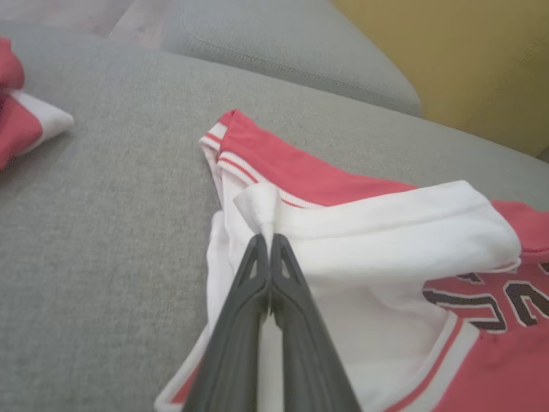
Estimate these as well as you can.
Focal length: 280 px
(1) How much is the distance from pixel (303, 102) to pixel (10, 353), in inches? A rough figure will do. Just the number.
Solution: 12
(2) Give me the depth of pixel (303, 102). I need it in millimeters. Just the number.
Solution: 305
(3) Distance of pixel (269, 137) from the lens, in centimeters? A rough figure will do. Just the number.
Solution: 18
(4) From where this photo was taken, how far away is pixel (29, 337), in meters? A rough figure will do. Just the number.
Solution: 0.10
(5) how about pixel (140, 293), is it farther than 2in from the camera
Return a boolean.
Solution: true
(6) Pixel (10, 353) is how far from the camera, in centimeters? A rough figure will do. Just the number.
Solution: 9
